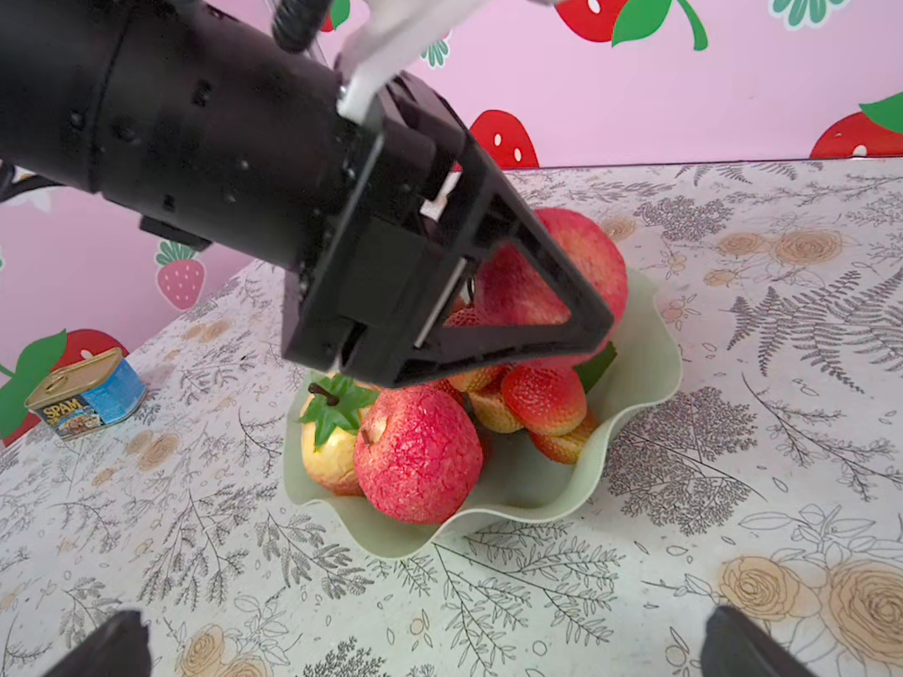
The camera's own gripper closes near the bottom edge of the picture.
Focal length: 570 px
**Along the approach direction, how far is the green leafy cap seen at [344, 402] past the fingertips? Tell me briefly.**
The green leafy cap seen at [344, 402] is 17.3 centimeters ahead.

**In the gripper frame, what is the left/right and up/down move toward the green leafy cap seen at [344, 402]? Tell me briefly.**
It's 3.8 centimeters left and 7.4 centimeters down.

